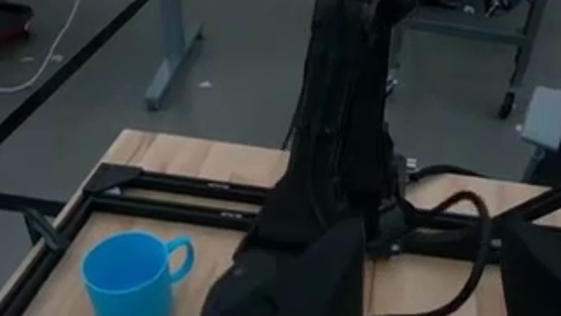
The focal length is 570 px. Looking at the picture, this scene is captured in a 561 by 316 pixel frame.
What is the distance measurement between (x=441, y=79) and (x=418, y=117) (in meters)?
0.410

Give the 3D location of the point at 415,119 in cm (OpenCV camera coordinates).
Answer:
(62.1, -17.8, 255.4)

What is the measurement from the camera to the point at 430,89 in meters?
2.755

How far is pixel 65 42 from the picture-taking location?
118.63 inches

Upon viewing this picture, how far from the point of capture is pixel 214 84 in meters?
2.759

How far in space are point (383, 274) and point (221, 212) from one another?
0.798 ft

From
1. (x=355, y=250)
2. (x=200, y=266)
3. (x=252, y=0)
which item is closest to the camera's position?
(x=355, y=250)

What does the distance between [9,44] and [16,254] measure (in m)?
1.419

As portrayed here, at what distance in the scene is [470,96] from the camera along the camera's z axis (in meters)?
2.718

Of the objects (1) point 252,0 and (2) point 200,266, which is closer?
(2) point 200,266

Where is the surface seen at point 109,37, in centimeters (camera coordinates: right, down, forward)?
(-84.6, -61.4, 308.3)

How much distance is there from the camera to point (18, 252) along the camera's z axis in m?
1.920

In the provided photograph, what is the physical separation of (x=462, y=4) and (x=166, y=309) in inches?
125.99

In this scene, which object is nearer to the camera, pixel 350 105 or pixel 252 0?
pixel 350 105

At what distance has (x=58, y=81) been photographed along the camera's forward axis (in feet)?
8.971

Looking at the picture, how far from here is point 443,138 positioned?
7.979 feet

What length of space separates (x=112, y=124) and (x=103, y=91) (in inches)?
10.57

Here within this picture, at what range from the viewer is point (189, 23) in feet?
10.566

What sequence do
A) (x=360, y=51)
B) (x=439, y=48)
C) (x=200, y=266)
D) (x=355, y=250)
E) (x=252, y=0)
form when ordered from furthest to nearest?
1. (x=252, y=0)
2. (x=439, y=48)
3. (x=200, y=266)
4. (x=360, y=51)
5. (x=355, y=250)

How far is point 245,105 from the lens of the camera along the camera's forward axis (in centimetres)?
263.1

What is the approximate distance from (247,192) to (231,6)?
278.6 cm

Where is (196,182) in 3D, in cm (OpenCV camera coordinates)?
(-11.9, 3.6, 87.6)
